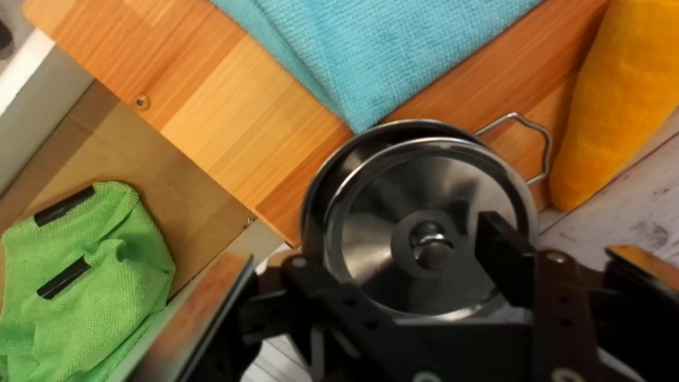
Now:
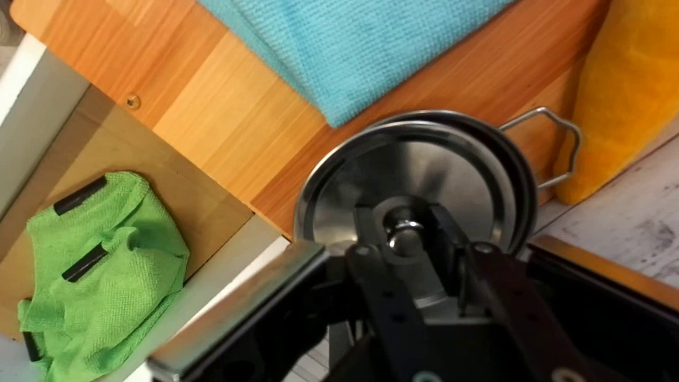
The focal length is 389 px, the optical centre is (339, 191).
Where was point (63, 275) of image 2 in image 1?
[38, 291]
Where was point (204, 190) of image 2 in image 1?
[195, 202]
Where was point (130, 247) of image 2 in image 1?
[119, 258]
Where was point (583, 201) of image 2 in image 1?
[578, 208]
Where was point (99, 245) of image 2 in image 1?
[81, 259]
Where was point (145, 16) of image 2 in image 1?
[162, 18]
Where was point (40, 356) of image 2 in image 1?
out of view
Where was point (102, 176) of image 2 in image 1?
[89, 186]
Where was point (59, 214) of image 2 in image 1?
[40, 225]
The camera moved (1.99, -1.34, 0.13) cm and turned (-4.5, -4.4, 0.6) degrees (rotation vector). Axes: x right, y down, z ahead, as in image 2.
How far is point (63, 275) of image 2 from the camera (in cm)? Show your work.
Same point in image 1: (38, 291)
Lens distortion: small
Without the rotation = (38, 291) rotated by (4.5, 4.4, -0.6) degrees = (88, 257)
Shift in x = 88 − 63 = 25 px
Pixels from centre = 88 − 339 = -251 px
Depth = (focal length × move right − pixels from centre × move ahead) / shift = (389 × 1.99 − (-251) × 0.13) / 25 = (774.11 − (-32.63)) / 25 = 806.74 / 25 = 32.3 cm
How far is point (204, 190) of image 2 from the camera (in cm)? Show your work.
Same point in image 1: (195, 202)
Lens distortion: small
Without the rotation = (195, 202) rotated by (4.5, 4.4, -0.6) degrees = (228, 173)
Shift in x = 228 − 204 = 24 px
Pixels from centre = 228 − 339 = -111 px
Depth = (focal length × move right − pixels from centre × move ahead) / shift = (389 × 1.99 − (-111) × 0.13) / 24 = (774.11 − (-14.43)) / 24 = 788.54 / 24 = 32.9 cm
